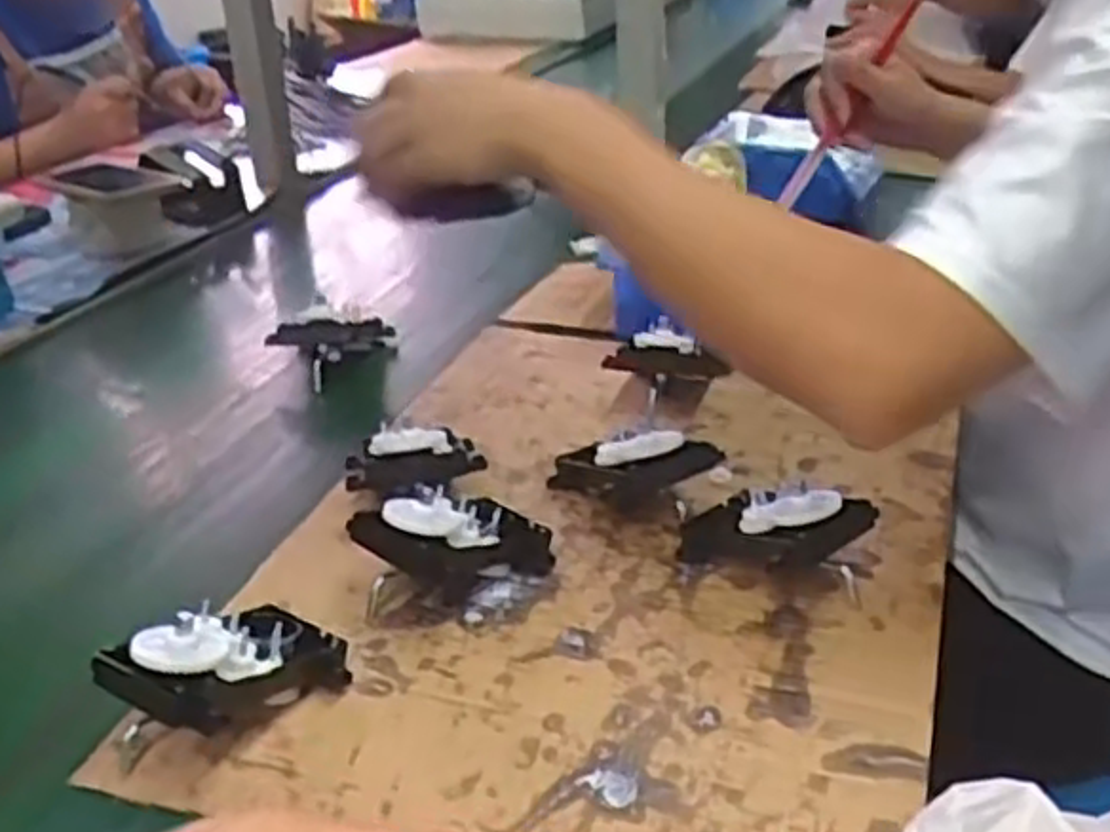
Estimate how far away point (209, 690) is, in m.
0.499
